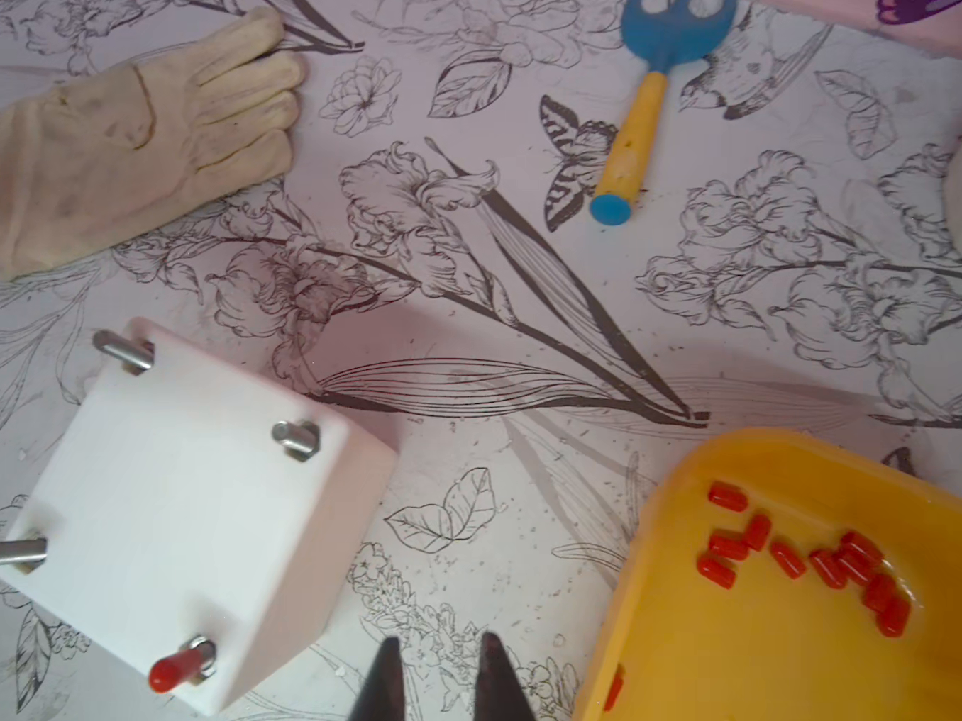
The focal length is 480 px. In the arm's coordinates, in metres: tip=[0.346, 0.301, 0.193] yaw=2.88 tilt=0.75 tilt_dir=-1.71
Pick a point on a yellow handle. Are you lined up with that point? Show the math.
Yellow handle: at (626, 168)
Going straight down, the gripper lands at: (474, 585)
Error right in the picture ≈ 0.094 m
Error up in the picture ≈ 0.224 m
Picture right, in the arm's axes = (cos(yaw), sin(yaw)) = (cos(2.88), sin(2.88)) = (-0.966, 0.259)
Picture up, in the arm's axes = (-sin(yaw), cos(yaw)) = (-0.259, -0.966)
Move = error right × picture right + error up × picture up = 0.094 × (-0.966, 0.259) + 0.224 × (-0.259, -0.966) = (-0.149, -0.192) m
Goal = tip + move = (0.346, 0.301) + (-0.149, -0.192) = (0.197, 0.109) m
Length of the move = √((-0.149)² + (-0.192)²) = 0.243 m
Lined up (within 0.02 m)? 0.243 ≥ 0.02, so no
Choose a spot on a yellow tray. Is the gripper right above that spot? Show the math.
Yellow tray: at (786, 717)
Going straight down, the gripper lands at: (474, 585)
Error right in the picture ≈ 0.154 m
Error up in the picture ≈ -0.055 m
Picture right, in the arm's axes = (cos(yaw), sin(yaw)) = (cos(2.88), sin(2.88)) = (-0.966, 0.259)
Picture up, in the arm's axes = (-sin(yaw), cos(yaw)) = (-0.259, -0.966)
Move = error right × picture right + error up × picture up = 0.154 × (-0.966, 0.259) + (-0.055) × (-0.259, -0.966) = (-0.135, 0.093) m
Goal = tip + move = (0.346, 0.301) + (-0.135, 0.093) = (0.211, 0.394) m
Length of the move = √((-0.135)² + 0.093²) = 0.164 m
Lined up (within 0.02 m)? 0.164 ≥ 0.02, so no
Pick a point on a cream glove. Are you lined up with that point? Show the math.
Cream glove: at (110, 154)
Going straight down, the gripper lands at: (474, 585)
Error right in the picture ≈ -0.263 m
Error up in the picture ≈ 0.273 m
Picture right, in the arm's axes = (cos(yaw), sin(yaw)) = (cos(2.88), sin(2.88)) = (-0.966, 0.259)
Picture up, in the arm's axes = (-sin(yaw), cos(yaw)) = (-0.259, -0.966)
Move = error right × picture right + error up × picture up = -0.263 × (-0.966, 0.259) + 0.273 × (-0.259, -0.966) = (0.183, -0.332) m
Goal = tip + move = (0.346, 0.301) + (0.183, -0.332) = (0.529, -0.031) m
Length of the move = √(0.183² + (-0.332)²) = 0.379 m
Lined up (within 0.02 m)? 0.379 ≥ 0.02, so no
